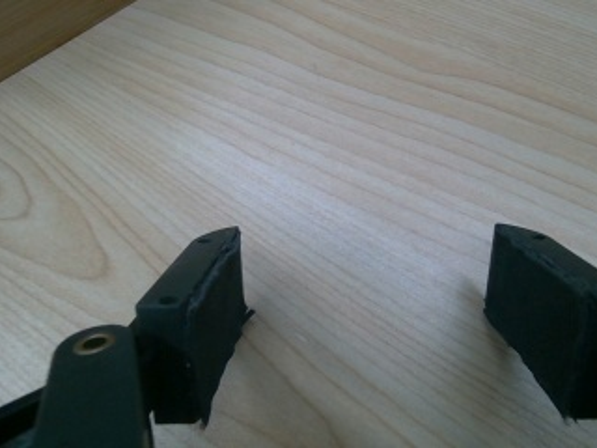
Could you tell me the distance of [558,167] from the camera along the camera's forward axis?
12.2cm

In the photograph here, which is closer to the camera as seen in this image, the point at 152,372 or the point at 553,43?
the point at 152,372

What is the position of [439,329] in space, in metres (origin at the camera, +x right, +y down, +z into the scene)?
(0.036, 0.027, 0.101)

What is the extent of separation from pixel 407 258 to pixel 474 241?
2.0 centimetres

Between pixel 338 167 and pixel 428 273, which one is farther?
pixel 338 167

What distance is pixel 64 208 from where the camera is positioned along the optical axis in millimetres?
132

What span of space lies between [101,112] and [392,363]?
0.432 ft

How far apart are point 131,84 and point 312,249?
0.327 feet

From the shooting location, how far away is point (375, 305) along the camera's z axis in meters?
0.106

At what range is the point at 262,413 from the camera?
9.6 cm

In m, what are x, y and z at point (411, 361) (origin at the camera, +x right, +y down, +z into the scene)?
(0.028, 0.034, 0.098)

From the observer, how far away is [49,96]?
6.28 inches

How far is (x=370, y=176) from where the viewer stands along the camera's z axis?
0.418ft

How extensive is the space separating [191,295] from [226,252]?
1.6 centimetres

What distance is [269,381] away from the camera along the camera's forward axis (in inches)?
3.91

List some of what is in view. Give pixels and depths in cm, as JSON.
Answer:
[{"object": "box", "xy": [12, 32], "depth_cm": 15.9}]

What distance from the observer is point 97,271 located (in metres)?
0.119

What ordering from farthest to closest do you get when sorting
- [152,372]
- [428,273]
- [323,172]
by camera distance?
[323,172], [428,273], [152,372]
